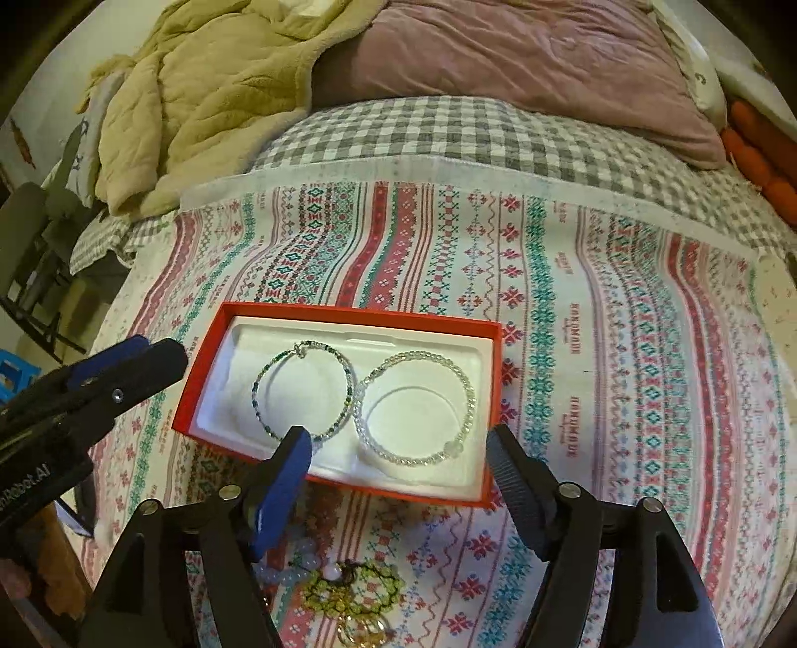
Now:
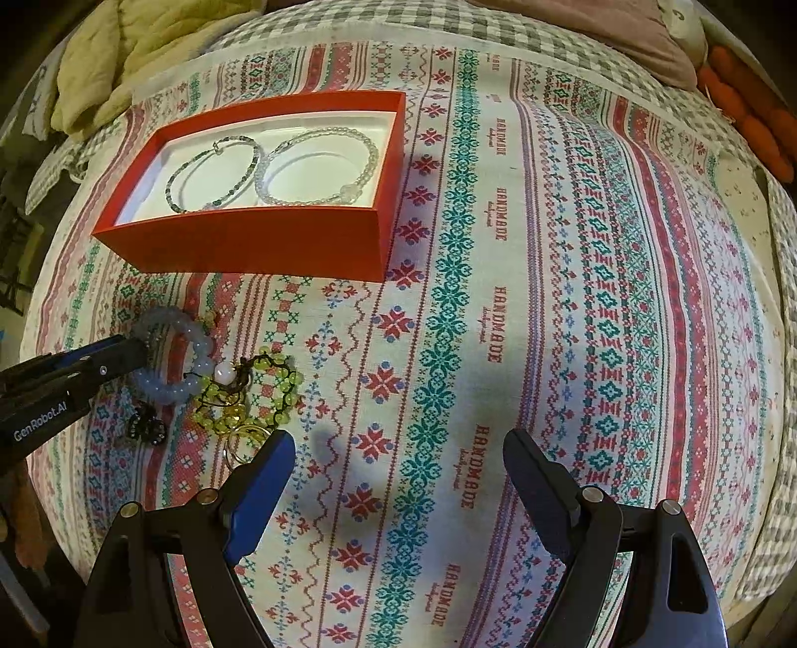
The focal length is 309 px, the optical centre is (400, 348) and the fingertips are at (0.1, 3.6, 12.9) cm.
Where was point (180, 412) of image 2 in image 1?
[285, 591]
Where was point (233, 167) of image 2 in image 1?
[320, 381]
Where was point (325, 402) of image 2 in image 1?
[423, 600]
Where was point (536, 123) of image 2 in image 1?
[606, 303]
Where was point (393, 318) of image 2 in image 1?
[481, 542]
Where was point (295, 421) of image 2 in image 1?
[397, 610]
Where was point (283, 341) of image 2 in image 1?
[386, 552]
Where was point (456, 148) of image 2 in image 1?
[534, 349]
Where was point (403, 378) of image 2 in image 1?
[486, 584]
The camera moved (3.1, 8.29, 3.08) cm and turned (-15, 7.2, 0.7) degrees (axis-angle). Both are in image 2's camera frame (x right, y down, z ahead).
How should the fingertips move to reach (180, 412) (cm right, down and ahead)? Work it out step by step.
Match in image 1: (285, 591)
Lens distortion: too large to triangulate
Depth ≈ 13.9 cm
Right of the camera ≈ -12.5 cm
Down from the camera ≈ 3.6 cm
Offset = (right, down, depth) - fingertips = (-12.5, 3.6, 13.9) - (0.1, 3.6, 12.9) = (-12.6, 0.0, 1.0) cm
Between the fingers? no
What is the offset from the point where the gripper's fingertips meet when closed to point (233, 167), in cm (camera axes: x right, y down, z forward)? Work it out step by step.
Match in image 1: (320, 381)
Lens distortion: too large to triangulate
Depth ≈ 13.5 cm
Right of the camera ≈ -9.6 cm
Down from the camera ≈ -10.4 cm
Offset = (right, down, depth) - fingertips = (-9.6, -10.4, 13.5) - (0.1, 3.6, 12.9) = (-9.7, -14.0, 0.6) cm
Between the fingers? no
